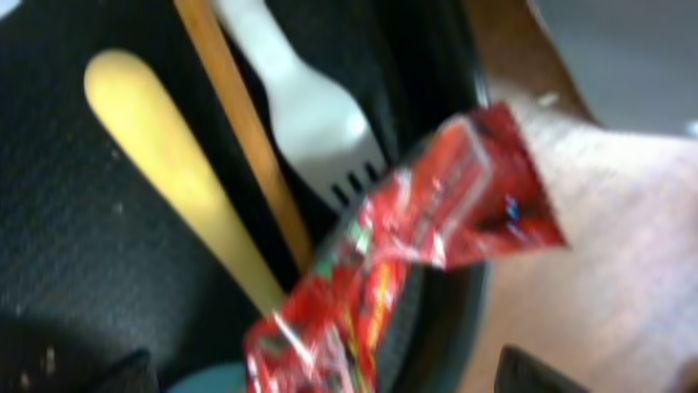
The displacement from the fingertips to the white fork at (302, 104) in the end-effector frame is 7 mm left, 49 mm up and 54 mm forward.
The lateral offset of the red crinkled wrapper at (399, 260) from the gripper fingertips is 20 mm right.
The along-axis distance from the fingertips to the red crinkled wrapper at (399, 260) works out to 31 mm.
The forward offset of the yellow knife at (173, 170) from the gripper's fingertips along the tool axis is 48 mm.
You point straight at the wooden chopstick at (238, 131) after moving 26 mm left and 42 mm up.
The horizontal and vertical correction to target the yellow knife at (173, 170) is 46 mm left and 31 mm up.
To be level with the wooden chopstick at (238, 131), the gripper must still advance 50 mm.
